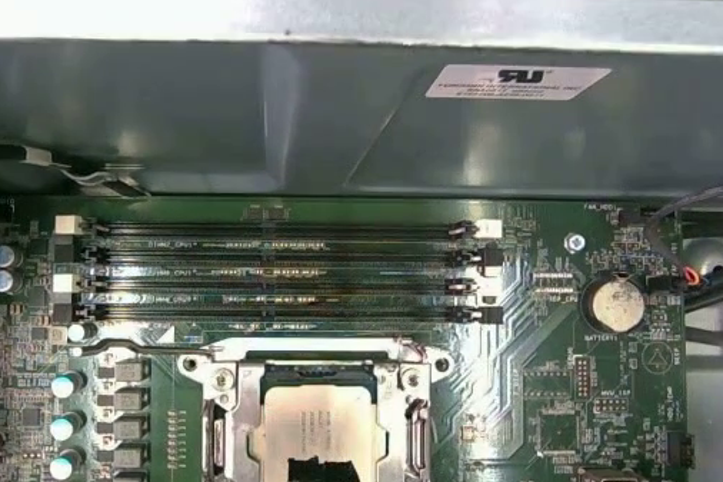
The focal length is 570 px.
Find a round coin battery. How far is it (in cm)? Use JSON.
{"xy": [613, 302], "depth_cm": 21.3}
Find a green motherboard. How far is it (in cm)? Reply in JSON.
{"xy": [546, 419], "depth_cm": 21.7}
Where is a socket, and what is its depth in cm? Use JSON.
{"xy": [213, 438], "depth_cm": 20.8}
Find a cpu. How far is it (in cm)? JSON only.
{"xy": [310, 422], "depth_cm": 20.6}
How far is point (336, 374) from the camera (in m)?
0.209
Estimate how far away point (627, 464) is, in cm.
21.7
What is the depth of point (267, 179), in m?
0.196
